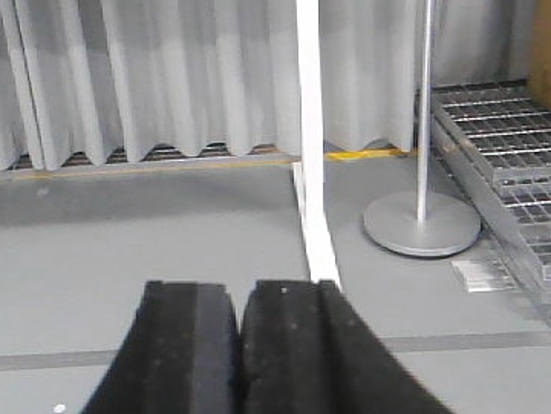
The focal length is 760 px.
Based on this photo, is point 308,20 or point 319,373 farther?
point 308,20

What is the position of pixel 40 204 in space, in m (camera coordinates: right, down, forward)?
(-0.641, -0.005, 2.056)

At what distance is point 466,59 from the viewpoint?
2.276 m

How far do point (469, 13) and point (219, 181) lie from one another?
0.870 metres

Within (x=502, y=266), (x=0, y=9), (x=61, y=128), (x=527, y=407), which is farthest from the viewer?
(x=61, y=128)

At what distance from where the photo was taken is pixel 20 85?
2.035m

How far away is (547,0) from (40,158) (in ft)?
4.644

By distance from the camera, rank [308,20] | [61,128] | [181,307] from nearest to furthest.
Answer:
1. [181,307]
2. [308,20]
3. [61,128]

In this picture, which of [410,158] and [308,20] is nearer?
[308,20]

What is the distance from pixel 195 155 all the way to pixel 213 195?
199mm

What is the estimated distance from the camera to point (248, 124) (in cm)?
218.6

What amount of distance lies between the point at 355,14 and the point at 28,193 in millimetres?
1032

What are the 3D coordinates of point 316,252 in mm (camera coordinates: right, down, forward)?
(91, 103, 1764)

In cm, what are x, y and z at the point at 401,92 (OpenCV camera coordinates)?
(35.1, -31.8, 212.0)

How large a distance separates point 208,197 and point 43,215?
44.1cm

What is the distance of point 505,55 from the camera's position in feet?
7.520

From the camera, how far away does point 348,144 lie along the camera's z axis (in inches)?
87.19

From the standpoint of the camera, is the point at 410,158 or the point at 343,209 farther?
the point at 410,158

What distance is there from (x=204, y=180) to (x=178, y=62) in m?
0.339

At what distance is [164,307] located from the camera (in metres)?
0.111

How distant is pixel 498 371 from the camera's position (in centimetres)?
144.5

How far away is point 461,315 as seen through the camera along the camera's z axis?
159.2 cm

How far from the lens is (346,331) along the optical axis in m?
0.105
